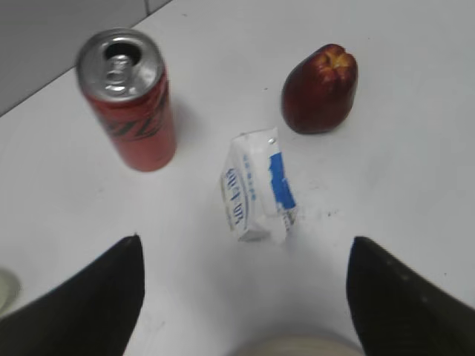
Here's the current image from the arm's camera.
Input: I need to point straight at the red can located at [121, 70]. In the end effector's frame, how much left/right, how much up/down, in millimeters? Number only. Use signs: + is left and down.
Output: 72, -51
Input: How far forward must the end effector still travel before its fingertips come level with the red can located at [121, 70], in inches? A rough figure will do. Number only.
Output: 5
